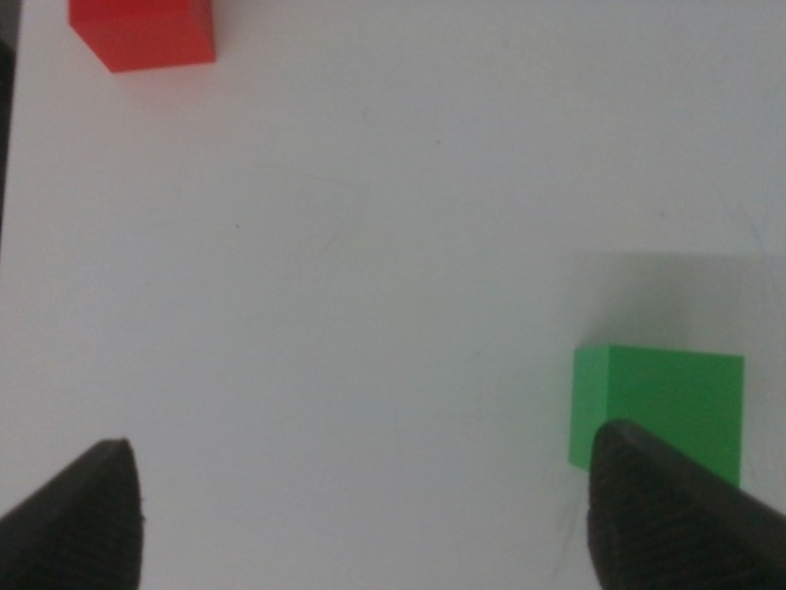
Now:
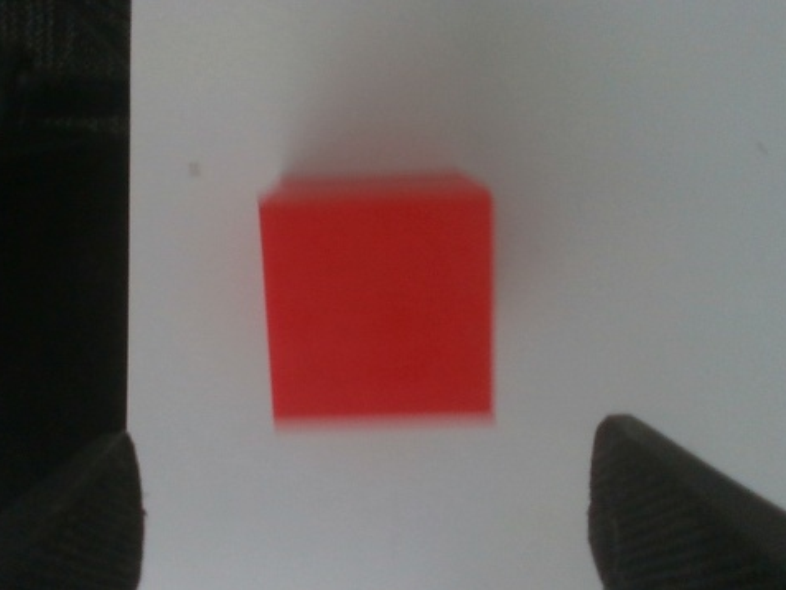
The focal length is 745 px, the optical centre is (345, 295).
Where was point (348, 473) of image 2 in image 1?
[147, 193]
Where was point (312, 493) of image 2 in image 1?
[124, 208]
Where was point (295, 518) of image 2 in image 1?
[113, 226]
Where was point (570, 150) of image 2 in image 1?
out of view
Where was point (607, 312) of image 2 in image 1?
[301, 77]
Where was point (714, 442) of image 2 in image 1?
[378, 152]
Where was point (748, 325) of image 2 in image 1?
[387, 77]
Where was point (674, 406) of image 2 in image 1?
[349, 131]
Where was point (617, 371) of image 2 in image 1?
[311, 112]
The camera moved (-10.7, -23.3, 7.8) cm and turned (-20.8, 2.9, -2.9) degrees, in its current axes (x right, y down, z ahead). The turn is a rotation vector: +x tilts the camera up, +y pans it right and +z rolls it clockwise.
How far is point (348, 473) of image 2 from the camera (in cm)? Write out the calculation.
Same point in image 1: (147, 193)
Lens distortion: small
Without the rotation = (147, 193) rotated by (20.8, -2.9, 2.9) degrees = (90, -129)
Parallax in y = -129 − 473 = -602 px
Pixels from centre = -129 − 295 = -424 px
Depth = (focal length × move down − pixels from centre × move ahead) ÷ parallax = (745 × (-23.3) − (-424) × 7.8) ÷ (-602) = (-17358.5 − (-3307.2)) ÷ (-602) = -14051.3 ÷ (-602) = 23.3 cm
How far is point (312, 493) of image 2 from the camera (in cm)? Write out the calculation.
Same point in image 1: (124, 208)
Lens distortion: small
Without the rotation = (124, 208) rotated by (20.8, -2.9, 2.9) degrees = (64, -111)
Parallax in y = -111 − 493 = -604 px
Pixels from centre = -111 − 295 = -406 px
Depth = (focal length × move down − pixels from centre × move ahead) ÷ parallax = (745 × (-23.3) − (-406) × 7.8) ÷ (-604) = (-17358.5 − (-3166.8)) ÷ (-604) = -14191.7 ÷ (-604) = 23.5 cm
